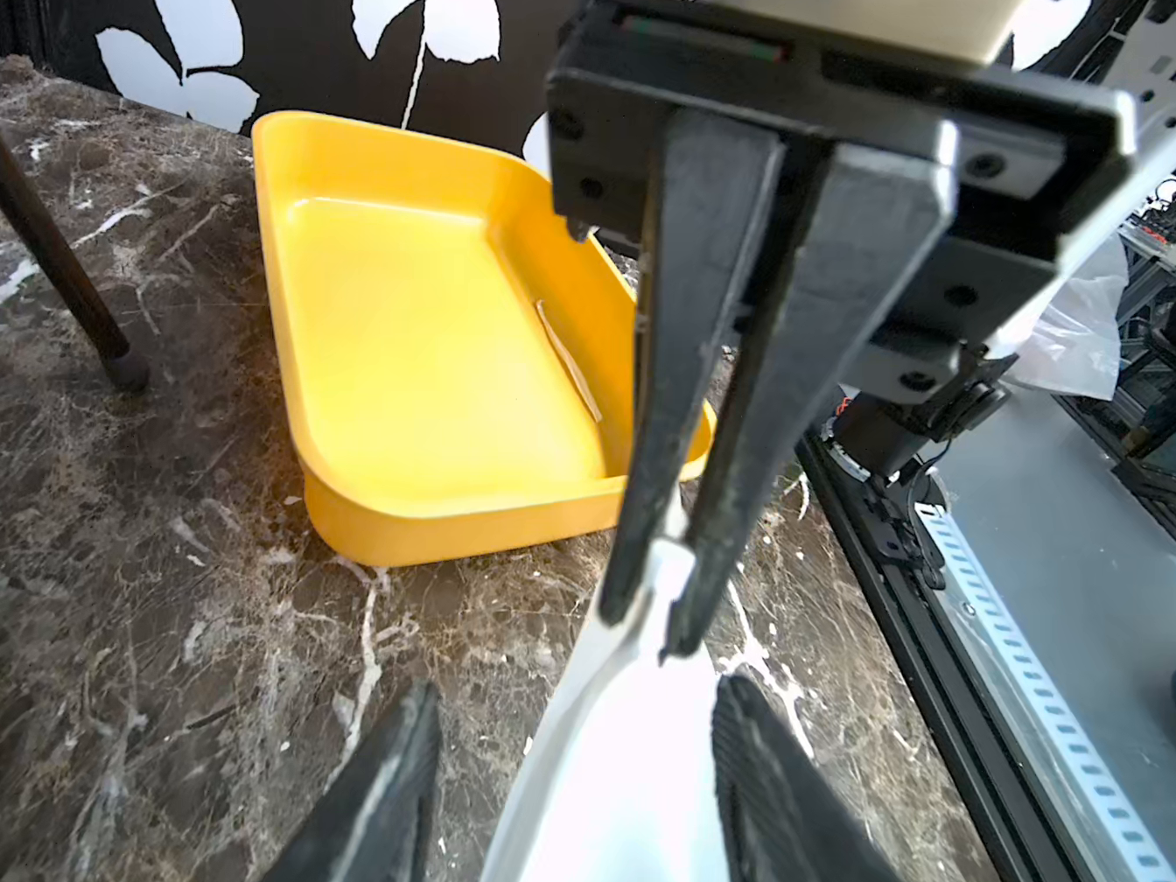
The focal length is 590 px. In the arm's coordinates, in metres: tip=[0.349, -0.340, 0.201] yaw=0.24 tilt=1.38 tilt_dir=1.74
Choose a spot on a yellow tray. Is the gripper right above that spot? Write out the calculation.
Yellow tray: pixel (451, 320)
Going straight down, the gripper lands: below the picture
Error right in the picture ~ -0.034 m
Error up in the picture ~ 0.340 m
Picture right, in the arm's axes = (cos(yaw), sin(yaw)) = (cos(0.24), sin(0.24)) = (0.971, 0.238)
Picture up, in the arm's axes = (-sin(yaw), cos(yaw)) = (-0.238, 0.971)
Move = error right * picture right + error up * picture up = -0.034 * (0.971, 0.238) + 0.340 * (-0.238, 0.971) = (-0.114, 0.322) m
Target = tip + move = (0.349, -0.340) + (-0.114, 0.322) = (0.235, -0.018) m
Length of the move = sqrt((-0.114)**2 + 0.322**2) = 0.342 m
Lined up (within 0.02 m)? 0.342 >= 0.02, so no
